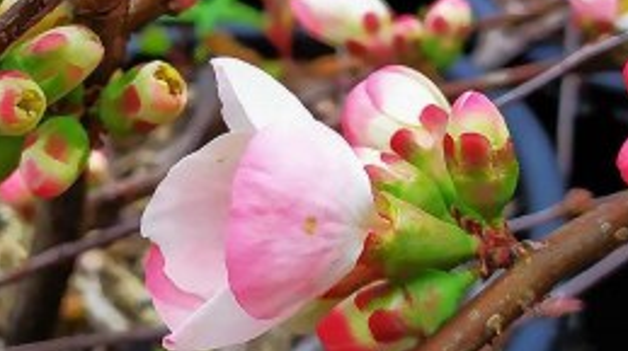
How wide must the gripper open to fit around the pink petal located at (294, 219)? Give it in inches. Answer in JSON.
Answer: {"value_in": 0.6}
How much is the width of the open blossom located at (253, 219)? Give it in inches. Answer in JSON.
Answer: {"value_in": 1.1}
How long do you think the pink petal located at (294, 219) is? Give it in inches. Answer in JSON.
Answer: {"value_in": 0.8}
Please tell me the depth of the pink petal located at (294, 219) as seen from the camera. Give it in inches. Answer in JSON.
Answer: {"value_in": 8.3}
